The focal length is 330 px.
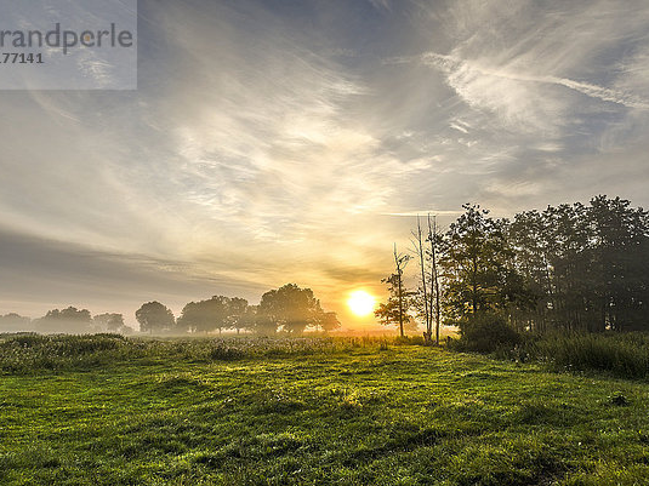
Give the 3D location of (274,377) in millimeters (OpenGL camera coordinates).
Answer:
(-2887, -7793, -19102)

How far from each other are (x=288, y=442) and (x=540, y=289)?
203ft

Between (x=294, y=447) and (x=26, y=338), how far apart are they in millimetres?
42150

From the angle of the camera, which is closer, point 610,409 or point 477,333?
point 610,409

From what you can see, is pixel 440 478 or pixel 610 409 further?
pixel 610 409

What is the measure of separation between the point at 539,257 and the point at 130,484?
2673 inches

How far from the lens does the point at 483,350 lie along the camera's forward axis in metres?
30.5

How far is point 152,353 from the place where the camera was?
31.0m

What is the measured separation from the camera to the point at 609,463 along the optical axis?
6839 millimetres

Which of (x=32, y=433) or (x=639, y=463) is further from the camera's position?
(x=32, y=433)

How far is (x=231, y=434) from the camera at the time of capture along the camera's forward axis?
10810 mm

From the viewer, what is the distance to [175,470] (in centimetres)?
860

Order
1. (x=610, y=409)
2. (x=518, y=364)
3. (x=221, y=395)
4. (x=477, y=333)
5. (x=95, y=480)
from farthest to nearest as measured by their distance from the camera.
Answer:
(x=477, y=333) > (x=518, y=364) > (x=221, y=395) > (x=610, y=409) > (x=95, y=480)

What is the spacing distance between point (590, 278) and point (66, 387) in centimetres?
6588

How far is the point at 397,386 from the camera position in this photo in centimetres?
1574

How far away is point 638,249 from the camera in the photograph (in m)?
54.9

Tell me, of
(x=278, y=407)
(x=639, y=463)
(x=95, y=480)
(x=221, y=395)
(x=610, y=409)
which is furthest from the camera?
(x=221, y=395)

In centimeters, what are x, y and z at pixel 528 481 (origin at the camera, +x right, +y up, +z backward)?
(421, -496, -697)

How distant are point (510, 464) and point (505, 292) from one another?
37069mm

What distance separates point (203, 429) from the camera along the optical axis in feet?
37.6

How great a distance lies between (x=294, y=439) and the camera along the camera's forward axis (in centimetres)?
990

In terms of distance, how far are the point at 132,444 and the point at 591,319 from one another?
66.2 m

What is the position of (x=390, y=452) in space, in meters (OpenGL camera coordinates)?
(1.72, -5.56, -8.81)
